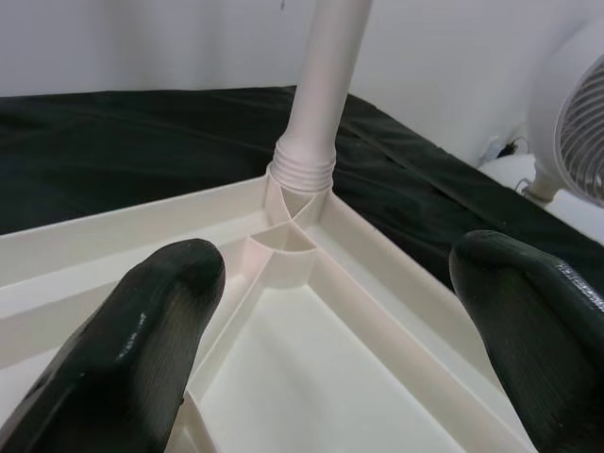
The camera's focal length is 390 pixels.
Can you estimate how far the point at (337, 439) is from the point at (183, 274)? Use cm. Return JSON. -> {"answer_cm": 13.5}
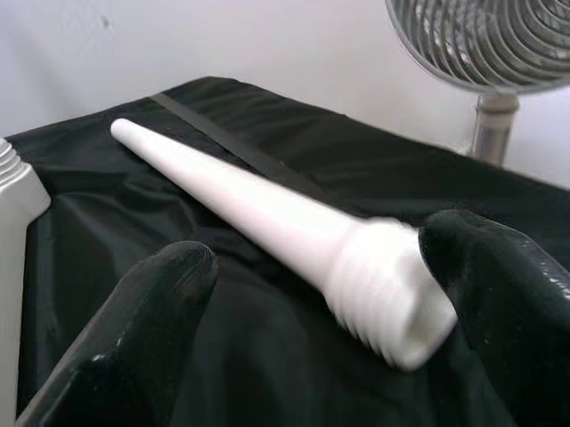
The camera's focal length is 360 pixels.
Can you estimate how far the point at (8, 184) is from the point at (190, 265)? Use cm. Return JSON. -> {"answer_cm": 28.7}
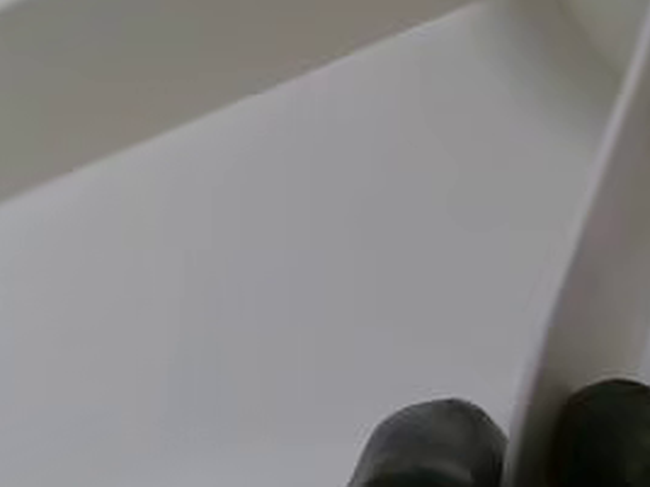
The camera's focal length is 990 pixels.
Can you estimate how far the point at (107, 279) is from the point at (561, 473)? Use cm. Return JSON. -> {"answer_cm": 8.9}
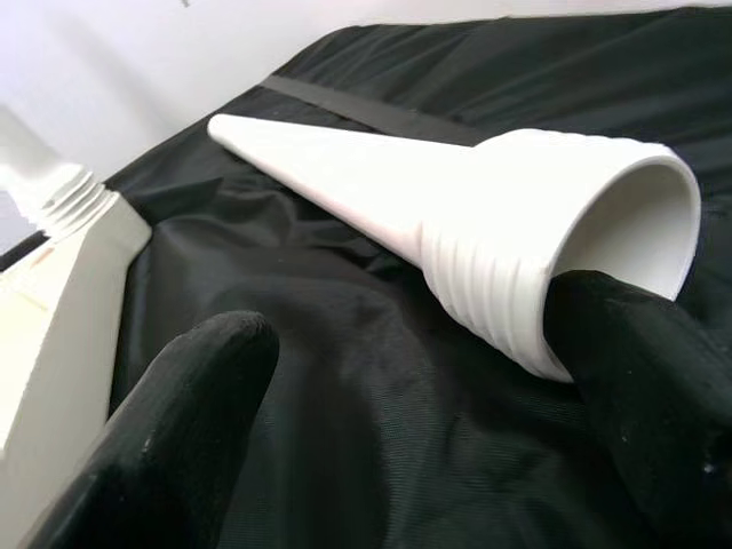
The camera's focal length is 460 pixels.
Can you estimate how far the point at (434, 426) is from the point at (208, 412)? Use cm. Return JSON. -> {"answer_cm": 6.1}
